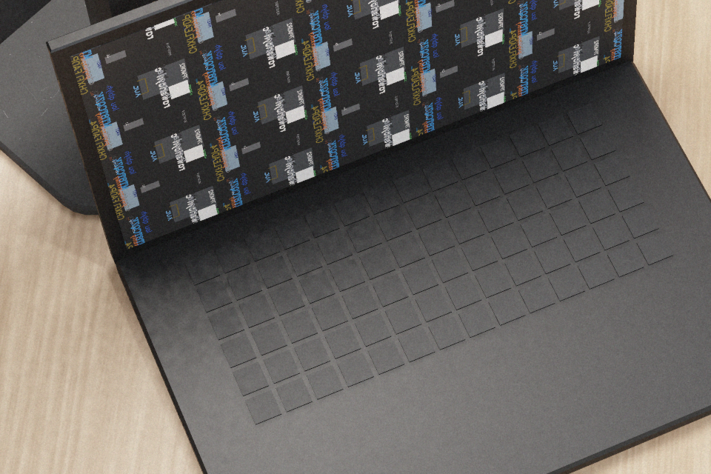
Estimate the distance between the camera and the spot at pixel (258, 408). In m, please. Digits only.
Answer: 1.28
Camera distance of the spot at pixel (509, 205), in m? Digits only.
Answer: 1.34
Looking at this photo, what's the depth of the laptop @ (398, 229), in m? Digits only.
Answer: 1.33
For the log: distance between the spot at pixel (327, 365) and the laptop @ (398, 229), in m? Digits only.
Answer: 0.09
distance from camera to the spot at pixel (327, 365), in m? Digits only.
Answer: 1.30
